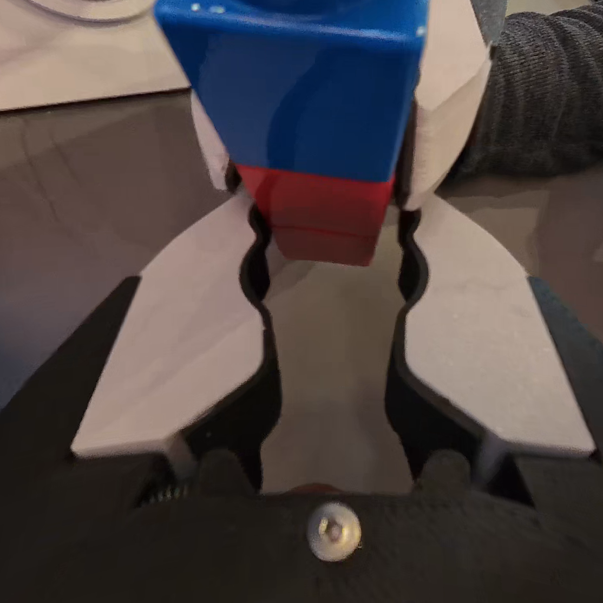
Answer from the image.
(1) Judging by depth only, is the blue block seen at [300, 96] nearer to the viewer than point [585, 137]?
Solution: yes
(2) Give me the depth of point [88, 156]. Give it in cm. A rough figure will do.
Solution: Somewhere near 20 centimetres.
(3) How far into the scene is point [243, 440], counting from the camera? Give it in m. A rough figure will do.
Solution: It's 0.08 metres away.
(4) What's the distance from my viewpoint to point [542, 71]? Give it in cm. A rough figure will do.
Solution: Close to 24 centimetres.
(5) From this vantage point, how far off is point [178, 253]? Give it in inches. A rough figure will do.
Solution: Around 4 inches.
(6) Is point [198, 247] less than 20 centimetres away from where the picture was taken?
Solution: yes
